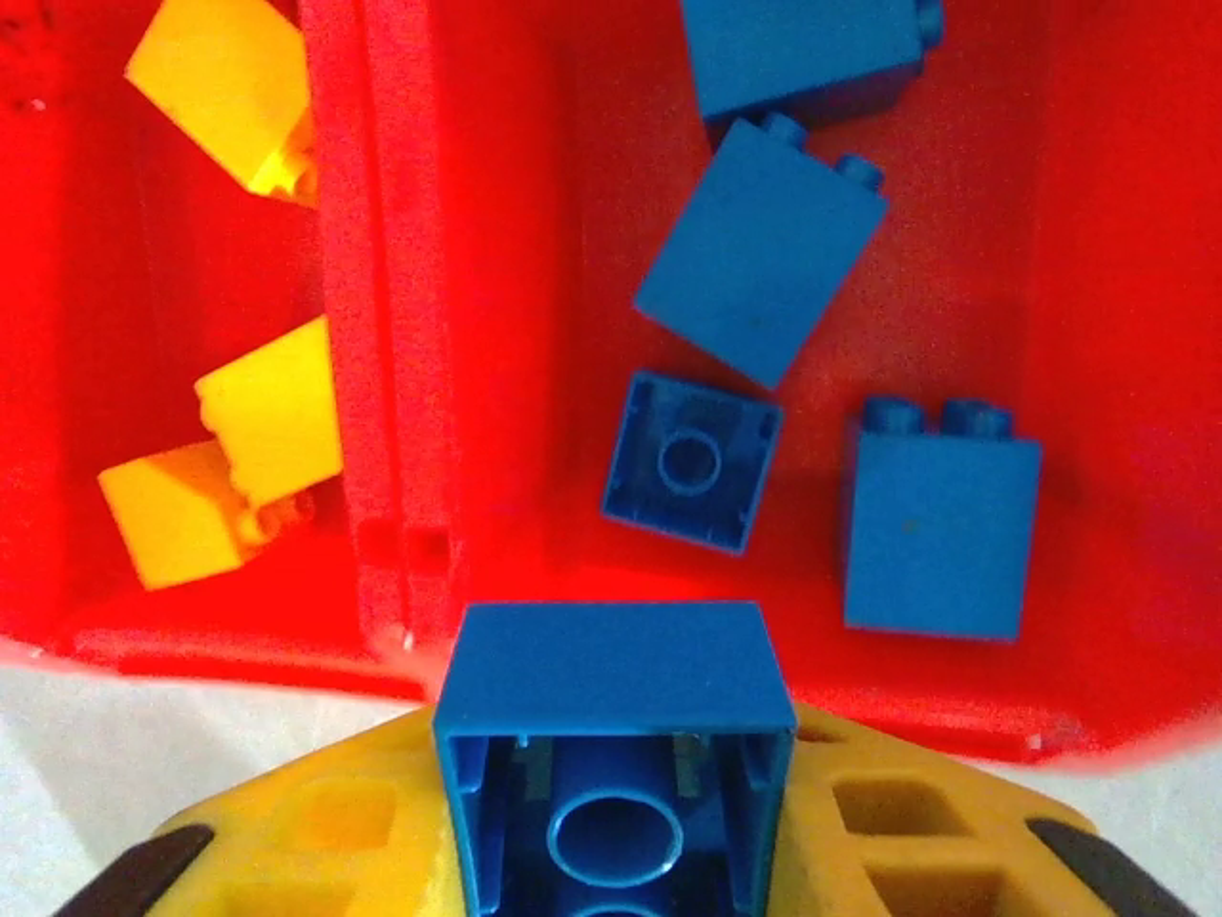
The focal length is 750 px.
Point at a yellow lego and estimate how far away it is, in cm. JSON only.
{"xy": [270, 402], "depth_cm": 16.3}
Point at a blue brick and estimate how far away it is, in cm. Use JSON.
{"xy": [600, 753], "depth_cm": 7.4}
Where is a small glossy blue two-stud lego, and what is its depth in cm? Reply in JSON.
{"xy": [940, 514], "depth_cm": 13.7}
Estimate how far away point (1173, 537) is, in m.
0.108
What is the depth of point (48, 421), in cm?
17.6
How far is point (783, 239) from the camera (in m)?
0.131
